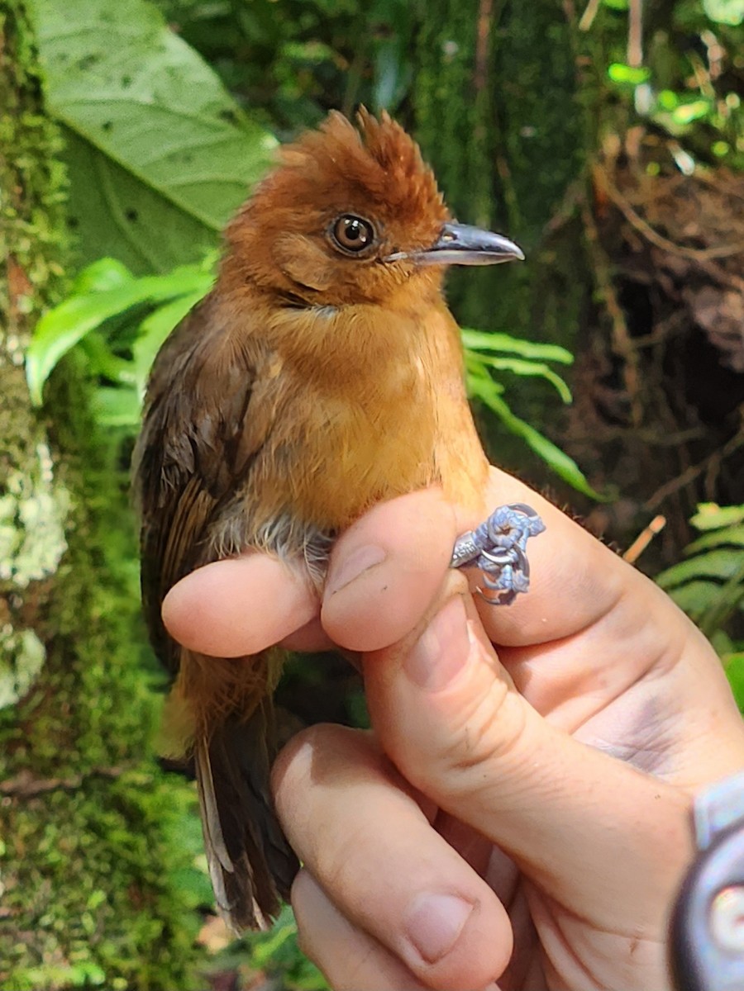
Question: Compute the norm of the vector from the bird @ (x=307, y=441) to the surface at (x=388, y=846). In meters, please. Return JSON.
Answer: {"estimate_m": 0.066}

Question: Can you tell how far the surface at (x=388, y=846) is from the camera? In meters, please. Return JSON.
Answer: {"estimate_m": 0.197}

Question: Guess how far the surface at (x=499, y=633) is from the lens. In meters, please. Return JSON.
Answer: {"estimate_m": 0.221}

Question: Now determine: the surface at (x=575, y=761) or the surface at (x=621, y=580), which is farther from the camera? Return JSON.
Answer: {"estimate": "surface at (x=621, y=580)"}

